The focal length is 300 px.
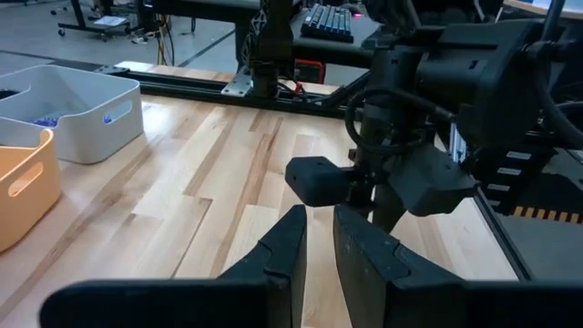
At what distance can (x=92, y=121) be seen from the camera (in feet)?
1.273

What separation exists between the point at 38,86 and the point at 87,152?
201 mm

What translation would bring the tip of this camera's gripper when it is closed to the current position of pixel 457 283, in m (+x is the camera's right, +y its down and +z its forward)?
(0.012, -0.003, -0.070)

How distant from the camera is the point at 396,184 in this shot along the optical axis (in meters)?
0.245

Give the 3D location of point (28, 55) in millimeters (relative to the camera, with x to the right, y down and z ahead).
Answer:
(-2749, -1159, 3032)

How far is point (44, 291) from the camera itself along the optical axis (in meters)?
0.267

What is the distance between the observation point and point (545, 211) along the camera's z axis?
67.19 inches

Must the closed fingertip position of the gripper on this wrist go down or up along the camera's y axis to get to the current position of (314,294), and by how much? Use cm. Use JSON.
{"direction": "down", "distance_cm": 10.6}

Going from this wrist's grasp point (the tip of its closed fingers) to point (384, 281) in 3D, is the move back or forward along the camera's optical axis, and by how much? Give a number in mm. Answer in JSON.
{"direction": "back", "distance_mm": 49}

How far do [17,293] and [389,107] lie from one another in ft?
1.204

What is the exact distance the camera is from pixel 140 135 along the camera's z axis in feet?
1.617

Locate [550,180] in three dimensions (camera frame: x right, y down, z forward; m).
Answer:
(1.714, 0.093, 1.950)

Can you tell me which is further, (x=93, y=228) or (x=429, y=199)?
(x=93, y=228)

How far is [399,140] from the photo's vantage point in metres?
0.248

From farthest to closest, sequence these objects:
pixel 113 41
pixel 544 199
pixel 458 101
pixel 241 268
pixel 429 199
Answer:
pixel 113 41 → pixel 544 199 → pixel 429 199 → pixel 458 101 → pixel 241 268

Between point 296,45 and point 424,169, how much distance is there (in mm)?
709

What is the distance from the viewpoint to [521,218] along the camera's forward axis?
5.560ft

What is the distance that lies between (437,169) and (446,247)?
16.6 centimetres

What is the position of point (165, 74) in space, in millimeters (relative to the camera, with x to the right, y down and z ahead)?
(-294, -212, 671)

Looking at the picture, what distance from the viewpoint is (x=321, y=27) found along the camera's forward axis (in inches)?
33.18

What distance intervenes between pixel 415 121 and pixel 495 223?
24.2 cm

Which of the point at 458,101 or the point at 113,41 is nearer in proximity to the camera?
the point at 458,101

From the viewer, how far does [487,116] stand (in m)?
0.172

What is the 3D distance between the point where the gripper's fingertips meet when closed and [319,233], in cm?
25.0

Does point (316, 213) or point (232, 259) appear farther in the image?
point (316, 213)

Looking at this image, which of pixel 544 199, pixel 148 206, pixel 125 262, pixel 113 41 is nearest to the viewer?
pixel 125 262

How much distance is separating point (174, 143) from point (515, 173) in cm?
66.8
